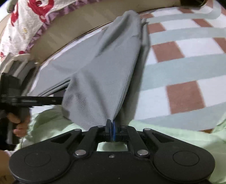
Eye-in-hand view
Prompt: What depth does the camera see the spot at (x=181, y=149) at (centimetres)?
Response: 5.2 cm

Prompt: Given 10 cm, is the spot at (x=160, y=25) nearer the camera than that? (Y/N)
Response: N

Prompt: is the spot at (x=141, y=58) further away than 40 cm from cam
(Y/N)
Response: N

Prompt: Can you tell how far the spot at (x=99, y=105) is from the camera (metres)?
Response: 0.173 m

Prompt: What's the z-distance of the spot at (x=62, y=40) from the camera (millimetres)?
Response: 526 mm

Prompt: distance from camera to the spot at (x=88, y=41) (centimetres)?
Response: 39.7 cm

